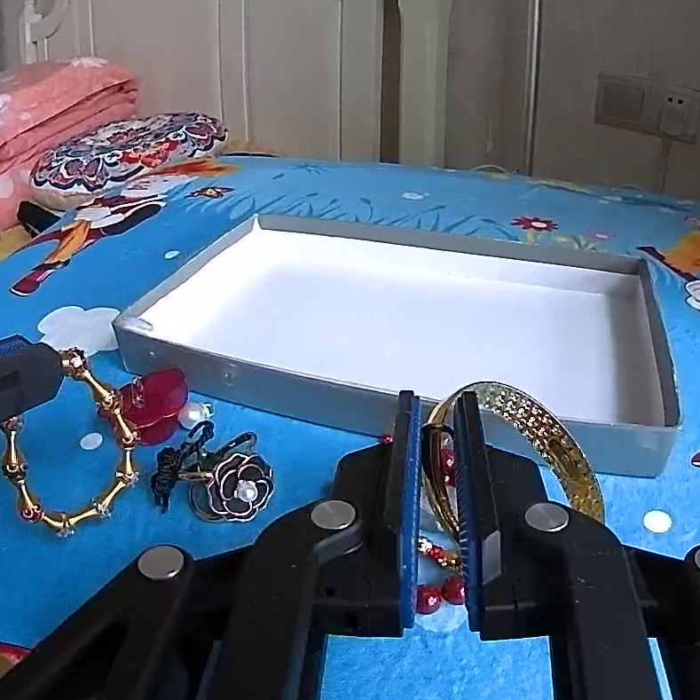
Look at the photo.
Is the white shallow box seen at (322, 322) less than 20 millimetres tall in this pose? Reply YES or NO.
NO
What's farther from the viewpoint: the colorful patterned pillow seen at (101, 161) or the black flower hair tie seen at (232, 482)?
colorful patterned pillow
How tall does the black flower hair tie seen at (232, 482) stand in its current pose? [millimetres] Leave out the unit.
27
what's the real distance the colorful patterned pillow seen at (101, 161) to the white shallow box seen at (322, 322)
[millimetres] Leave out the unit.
658
